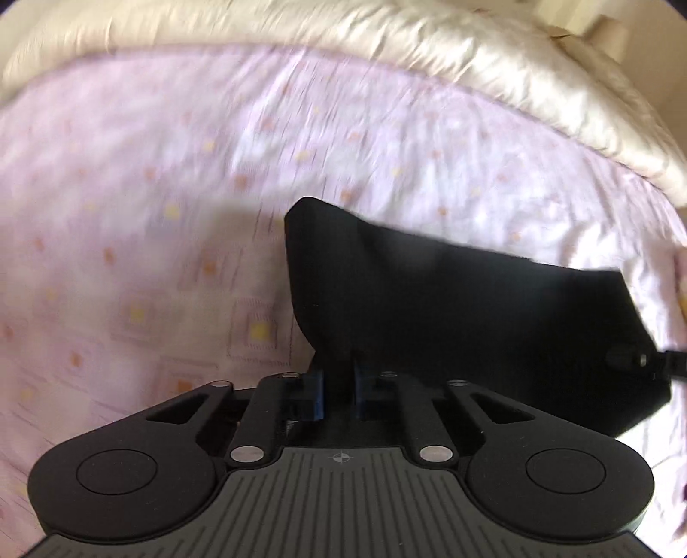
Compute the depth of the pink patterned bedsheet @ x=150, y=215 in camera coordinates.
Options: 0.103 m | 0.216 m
0.216 m
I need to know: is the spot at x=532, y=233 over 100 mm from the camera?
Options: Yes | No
Yes
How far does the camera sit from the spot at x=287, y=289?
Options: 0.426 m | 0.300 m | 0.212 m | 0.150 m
0.212 m
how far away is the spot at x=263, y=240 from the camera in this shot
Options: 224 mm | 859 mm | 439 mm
224 mm
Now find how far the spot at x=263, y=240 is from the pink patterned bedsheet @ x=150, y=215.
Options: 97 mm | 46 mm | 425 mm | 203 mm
97 mm
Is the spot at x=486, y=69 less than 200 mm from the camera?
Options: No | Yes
No
